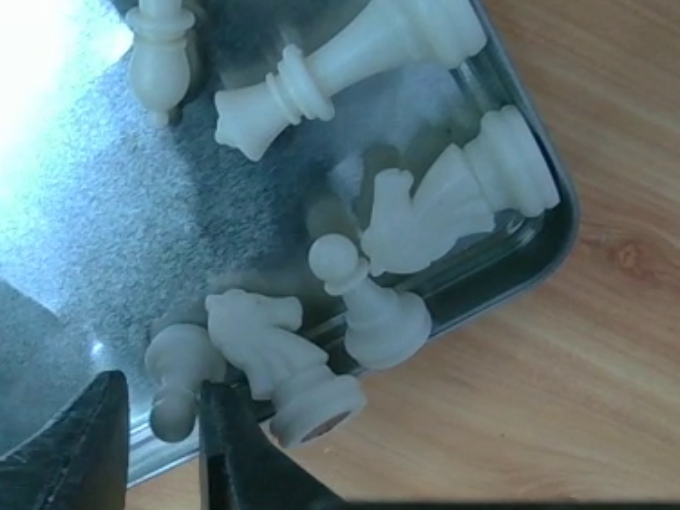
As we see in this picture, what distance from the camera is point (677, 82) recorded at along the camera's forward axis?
135 mm

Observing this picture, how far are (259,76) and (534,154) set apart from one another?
0.045 metres

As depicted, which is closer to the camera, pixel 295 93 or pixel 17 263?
pixel 295 93

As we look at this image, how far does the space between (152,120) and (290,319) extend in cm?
4.3

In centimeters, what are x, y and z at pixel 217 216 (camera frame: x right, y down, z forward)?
(-2.3, -0.7, 14.1)

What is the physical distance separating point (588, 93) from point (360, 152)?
0.037m

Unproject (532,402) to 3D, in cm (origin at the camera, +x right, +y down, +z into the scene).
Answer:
(3.7, 2.9, 16.0)

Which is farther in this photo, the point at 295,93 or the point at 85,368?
the point at 85,368

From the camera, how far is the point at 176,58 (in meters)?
0.119

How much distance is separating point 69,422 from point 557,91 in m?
0.094

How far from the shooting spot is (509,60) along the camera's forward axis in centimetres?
11.9

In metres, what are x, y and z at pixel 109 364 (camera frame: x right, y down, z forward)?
(-0.047, 0.022, 0.154)

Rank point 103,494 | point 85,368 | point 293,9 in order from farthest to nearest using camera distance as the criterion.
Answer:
point 85,368 → point 293,9 → point 103,494

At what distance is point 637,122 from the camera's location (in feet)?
0.450

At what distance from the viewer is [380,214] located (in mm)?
131

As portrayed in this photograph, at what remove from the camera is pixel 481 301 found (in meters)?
0.138

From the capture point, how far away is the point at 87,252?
14.3 centimetres

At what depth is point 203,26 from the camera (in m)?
0.128

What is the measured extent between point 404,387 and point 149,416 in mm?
51

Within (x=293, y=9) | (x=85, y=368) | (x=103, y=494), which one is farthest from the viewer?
(x=85, y=368)

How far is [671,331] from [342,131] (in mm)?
71

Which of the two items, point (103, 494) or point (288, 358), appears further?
point (288, 358)

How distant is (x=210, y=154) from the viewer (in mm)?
136
